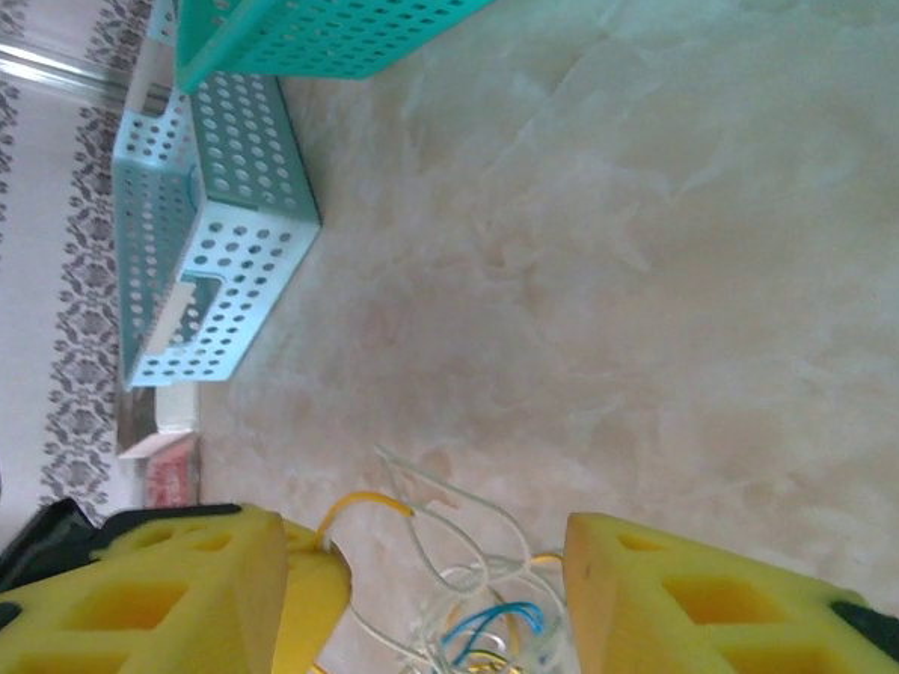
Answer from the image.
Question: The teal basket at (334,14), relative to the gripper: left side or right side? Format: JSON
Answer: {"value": "left"}

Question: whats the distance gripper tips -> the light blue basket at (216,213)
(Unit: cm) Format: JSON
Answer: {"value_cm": 29.9}

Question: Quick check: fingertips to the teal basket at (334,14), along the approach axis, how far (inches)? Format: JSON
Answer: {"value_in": 9.2}

